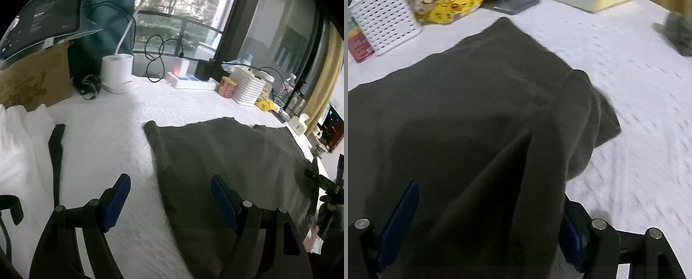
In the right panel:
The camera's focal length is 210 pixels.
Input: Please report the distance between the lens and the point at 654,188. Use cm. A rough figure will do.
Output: 11 cm
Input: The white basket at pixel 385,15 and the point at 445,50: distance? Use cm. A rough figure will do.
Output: 14 cm
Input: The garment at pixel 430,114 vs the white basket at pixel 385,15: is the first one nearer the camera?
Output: Yep
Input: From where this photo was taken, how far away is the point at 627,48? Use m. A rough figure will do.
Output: 0.19 m
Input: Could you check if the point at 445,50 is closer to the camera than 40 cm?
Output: Yep
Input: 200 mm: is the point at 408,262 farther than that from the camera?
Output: Nope
